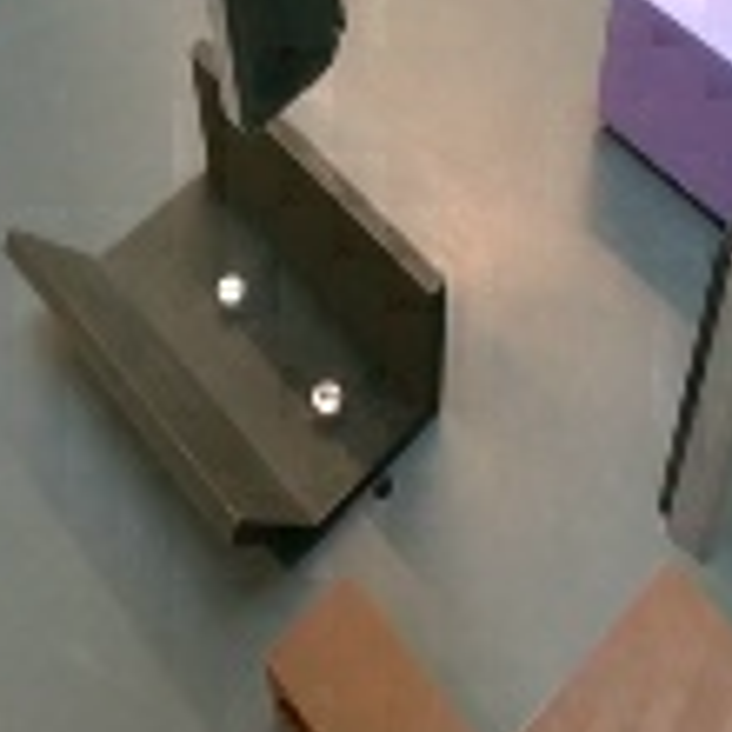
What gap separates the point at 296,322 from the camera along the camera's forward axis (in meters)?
0.366

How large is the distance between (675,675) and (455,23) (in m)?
0.249

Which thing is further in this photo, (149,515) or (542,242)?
(542,242)

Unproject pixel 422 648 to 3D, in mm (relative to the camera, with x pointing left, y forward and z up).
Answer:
(-17, 312, -65)

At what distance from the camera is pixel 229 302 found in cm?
36.4

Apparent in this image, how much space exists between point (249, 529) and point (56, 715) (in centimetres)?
7.3

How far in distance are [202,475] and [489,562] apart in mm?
92

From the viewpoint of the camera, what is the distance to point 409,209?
1.306ft

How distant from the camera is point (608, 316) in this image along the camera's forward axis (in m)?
0.370

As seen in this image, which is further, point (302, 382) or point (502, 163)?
point (502, 163)

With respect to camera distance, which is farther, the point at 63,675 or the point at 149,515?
the point at 149,515

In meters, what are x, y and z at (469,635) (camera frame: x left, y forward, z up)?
(-0.032, 0.313, -0.062)

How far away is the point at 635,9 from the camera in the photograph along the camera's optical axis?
0.372 m

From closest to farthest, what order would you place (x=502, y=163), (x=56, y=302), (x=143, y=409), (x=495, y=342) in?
(x=143, y=409) → (x=56, y=302) → (x=495, y=342) → (x=502, y=163)

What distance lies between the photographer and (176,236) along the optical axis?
0.388m

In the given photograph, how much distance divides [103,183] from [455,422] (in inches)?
6.30

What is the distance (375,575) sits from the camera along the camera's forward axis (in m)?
0.325

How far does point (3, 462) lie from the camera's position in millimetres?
352

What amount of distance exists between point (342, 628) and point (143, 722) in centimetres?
6.8

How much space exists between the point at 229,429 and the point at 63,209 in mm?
113

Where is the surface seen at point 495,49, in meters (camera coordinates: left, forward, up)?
(-0.055, 0.439, 0.098)

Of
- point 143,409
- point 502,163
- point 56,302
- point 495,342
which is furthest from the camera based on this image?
point 502,163

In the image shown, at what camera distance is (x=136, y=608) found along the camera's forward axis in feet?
1.062
